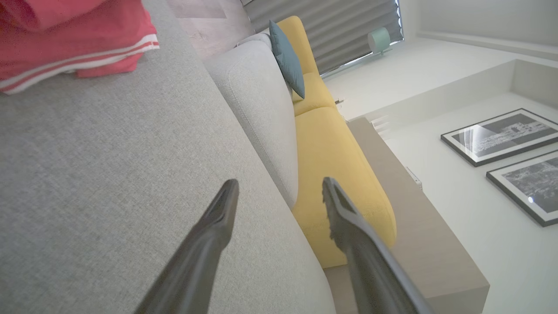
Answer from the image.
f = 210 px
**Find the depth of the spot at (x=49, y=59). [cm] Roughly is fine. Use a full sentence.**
The z-distance from the camera to the spot at (x=49, y=59) is 11 cm.

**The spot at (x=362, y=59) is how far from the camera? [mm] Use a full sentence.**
The camera sees the spot at (x=362, y=59) at a depth of 3353 mm.

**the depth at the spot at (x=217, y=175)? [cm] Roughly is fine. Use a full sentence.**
The spot at (x=217, y=175) sits 28 cm from the camera.

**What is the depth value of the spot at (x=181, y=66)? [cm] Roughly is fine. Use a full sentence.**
Relative to the camera, the spot at (x=181, y=66) sits at a depth of 29 cm.

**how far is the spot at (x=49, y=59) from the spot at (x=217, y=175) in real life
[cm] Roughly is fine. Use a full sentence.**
The distance from the spot at (x=217, y=175) to the spot at (x=49, y=59) is 19 cm.

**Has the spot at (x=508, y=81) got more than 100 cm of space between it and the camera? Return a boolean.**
True

